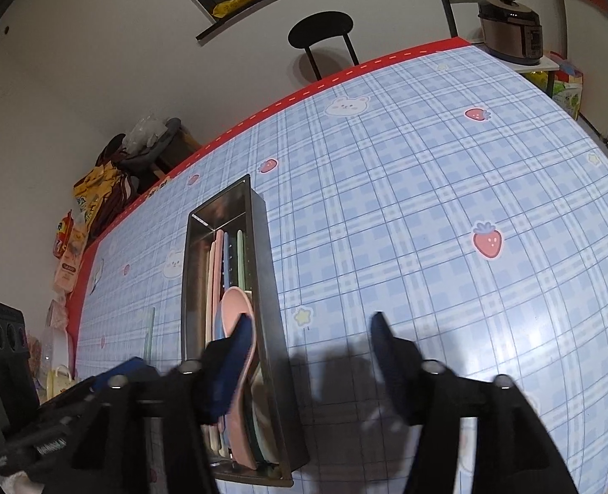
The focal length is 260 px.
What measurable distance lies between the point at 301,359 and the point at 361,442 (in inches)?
3.29

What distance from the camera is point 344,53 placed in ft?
2.959

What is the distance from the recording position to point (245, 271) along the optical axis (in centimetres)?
26.4

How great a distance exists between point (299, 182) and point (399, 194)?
0.386 ft

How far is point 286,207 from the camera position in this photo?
280mm

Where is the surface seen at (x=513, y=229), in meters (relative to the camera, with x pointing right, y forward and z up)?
(0.164, 0.154, 0.014)

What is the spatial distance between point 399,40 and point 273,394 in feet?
4.358

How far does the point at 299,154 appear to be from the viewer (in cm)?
31.3

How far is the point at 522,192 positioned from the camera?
15.9cm

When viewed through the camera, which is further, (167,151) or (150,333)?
(167,151)

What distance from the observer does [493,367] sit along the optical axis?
124mm

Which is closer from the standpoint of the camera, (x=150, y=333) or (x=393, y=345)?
(x=393, y=345)

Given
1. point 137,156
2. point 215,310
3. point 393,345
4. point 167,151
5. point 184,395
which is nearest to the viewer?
point 184,395

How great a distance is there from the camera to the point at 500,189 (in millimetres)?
171

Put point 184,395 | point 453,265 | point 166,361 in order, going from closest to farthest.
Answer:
point 184,395 → point 453,265 → point 166,361

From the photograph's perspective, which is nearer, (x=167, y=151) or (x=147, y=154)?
(x=147, y=154)

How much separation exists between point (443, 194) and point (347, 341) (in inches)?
5.79

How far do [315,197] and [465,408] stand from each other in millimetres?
234

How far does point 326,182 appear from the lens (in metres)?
0.269

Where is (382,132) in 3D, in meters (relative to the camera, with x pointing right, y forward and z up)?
(0.089, 0.264, 0.130)

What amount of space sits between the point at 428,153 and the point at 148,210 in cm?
53.7

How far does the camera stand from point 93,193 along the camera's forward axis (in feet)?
2.694

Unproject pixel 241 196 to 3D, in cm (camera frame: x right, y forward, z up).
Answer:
(-7.3, 29.1, 5.9)
